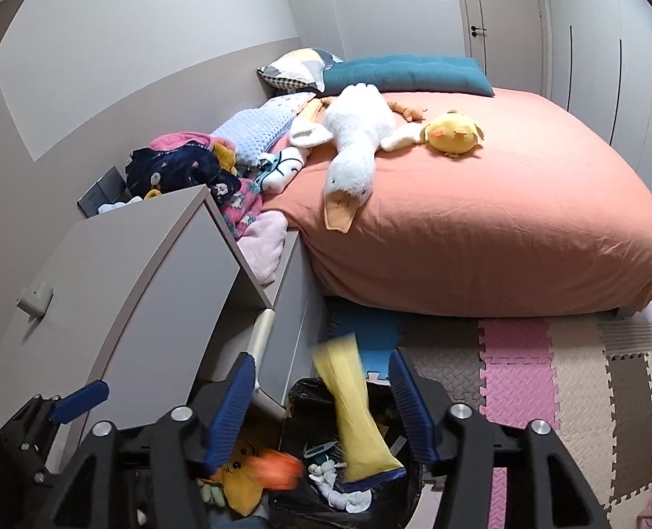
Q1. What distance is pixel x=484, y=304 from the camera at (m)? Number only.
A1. 0.85

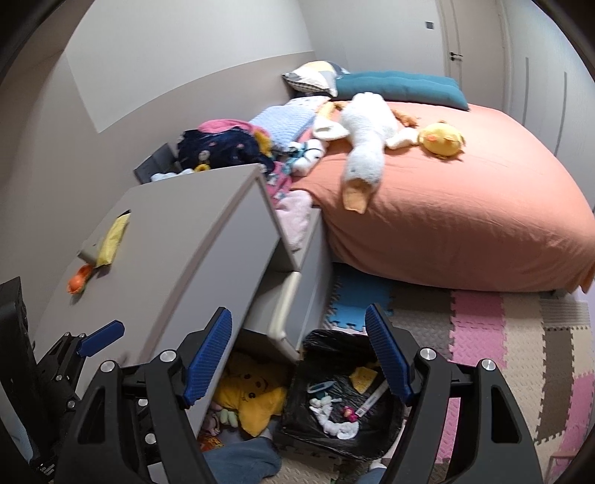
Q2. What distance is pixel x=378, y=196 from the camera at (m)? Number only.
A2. 0.71

